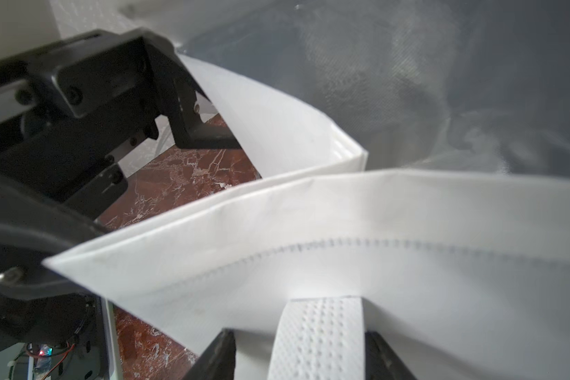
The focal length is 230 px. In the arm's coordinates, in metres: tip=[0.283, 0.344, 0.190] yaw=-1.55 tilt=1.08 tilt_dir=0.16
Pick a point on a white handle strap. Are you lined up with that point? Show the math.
White handle strap: at (316, 350)
Where the gripper would land if it went straight down: (298, 341)
Gap right in the image: about 0.013 m
Gap up in the image: about -0.006 m
Image right, in the arm's axes = (cos(yaw), sin(yaw)) = (cos(-1.55), sin(-1.55)) = (0.021, -1.000)
Image up, in the arm's axes = (-sin(yaw), cos(yaw)) = (1.000, 0.021)
Move = gap right * image right + gap up * image up = 0.013 * (0.021, -1.000) + (-0.006) * (1.000, 0.021) = (-0.006, -0.013) m
New position = tip + move = (0.283, 0.344) + (-0.006, -0.013) = (0.277, 0.331) m
Length of the move = sqrt((-0.006)^2 + (-0.013)^2) = 0.014 m
Lined up (within 0.02 m)? 0.014 < 0.02, so yes
